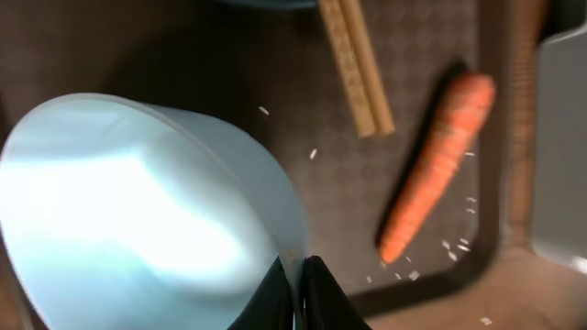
At full length, the small orange carrot near [439, 159] measures close to 128 mm.
The small white-and-pale-blue bowl near [138, 211] and the flat brown tray near [367, 211] differ in depth, and the closer of them is the small white-and-pale-blue bowl.
